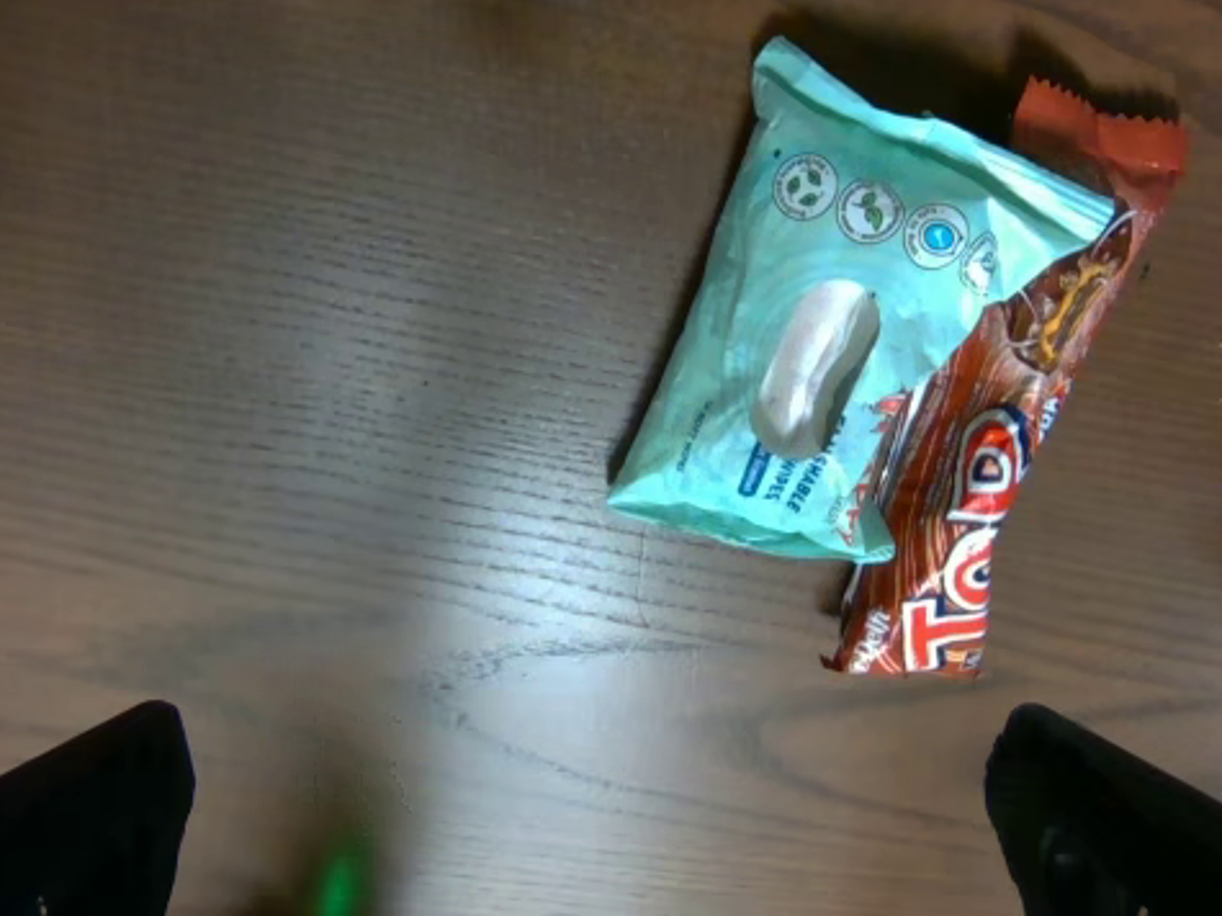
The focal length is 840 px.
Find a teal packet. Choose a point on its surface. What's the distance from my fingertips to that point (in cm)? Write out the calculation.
Where the fingertips would meet: at (578, 750), depth ≈ 9.5 cm
Teal packet: at (893, 222), depth ≈ 17.9 cm
Ahead = object depth − fingertip depth = 17.9 − 9.5 = 8.4 cm
Right of the fingertips ≈ 6.7 cm
Down from the fingertips ≈ -8.4 cm
Total distance = √(ahead² + right² + down²) = √(8.4² + 6.7² + (-8.4)²) = 13.6 cm
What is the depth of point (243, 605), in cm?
26.8
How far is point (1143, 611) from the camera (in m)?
0.280
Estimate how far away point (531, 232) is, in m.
0.214
